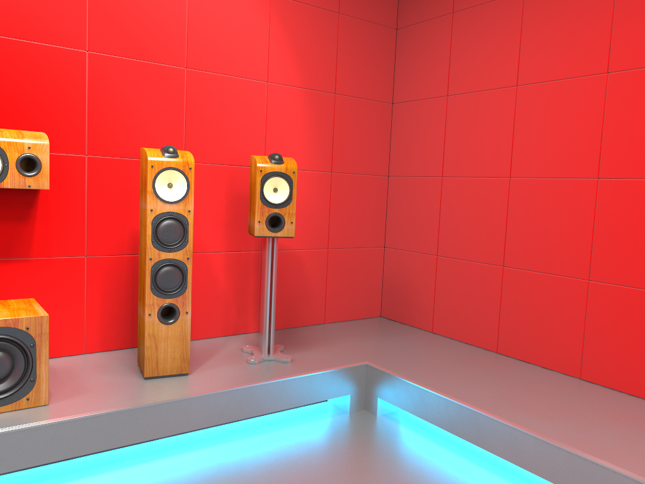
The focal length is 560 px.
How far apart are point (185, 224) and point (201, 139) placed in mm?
752

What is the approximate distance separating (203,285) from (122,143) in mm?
891

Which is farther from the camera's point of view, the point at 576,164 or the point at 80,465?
the point at 576,164

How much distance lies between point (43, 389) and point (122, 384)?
351mm

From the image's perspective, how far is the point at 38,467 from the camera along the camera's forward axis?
86.3 inches

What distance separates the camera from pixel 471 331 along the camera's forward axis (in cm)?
335

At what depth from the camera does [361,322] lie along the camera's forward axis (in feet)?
12.5

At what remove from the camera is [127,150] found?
9.37 ft

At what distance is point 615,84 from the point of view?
8.64 ft

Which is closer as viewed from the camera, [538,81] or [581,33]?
[581,33]

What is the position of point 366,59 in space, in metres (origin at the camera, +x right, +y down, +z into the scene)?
(0.29, -1.21, 3.69)

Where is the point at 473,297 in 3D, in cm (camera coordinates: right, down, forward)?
(90, 33, 333)

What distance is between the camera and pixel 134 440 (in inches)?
87.3

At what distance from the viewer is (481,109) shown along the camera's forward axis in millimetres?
3260

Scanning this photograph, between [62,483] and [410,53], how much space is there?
3.12m

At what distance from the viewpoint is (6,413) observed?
82.2 inches

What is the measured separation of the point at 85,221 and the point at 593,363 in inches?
102

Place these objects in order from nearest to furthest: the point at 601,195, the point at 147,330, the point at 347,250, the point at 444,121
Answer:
the point at 147,330, the point at 601,195, the point at 444,121, the point at 347,250

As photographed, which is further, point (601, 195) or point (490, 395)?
point (601, 195)

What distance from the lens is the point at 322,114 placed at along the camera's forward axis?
3536mm

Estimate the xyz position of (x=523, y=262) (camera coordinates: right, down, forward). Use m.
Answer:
(1.10, 0.11, 3.05)

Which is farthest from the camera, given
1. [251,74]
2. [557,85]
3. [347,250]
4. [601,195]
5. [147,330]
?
[347,250]

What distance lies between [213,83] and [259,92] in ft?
0.95
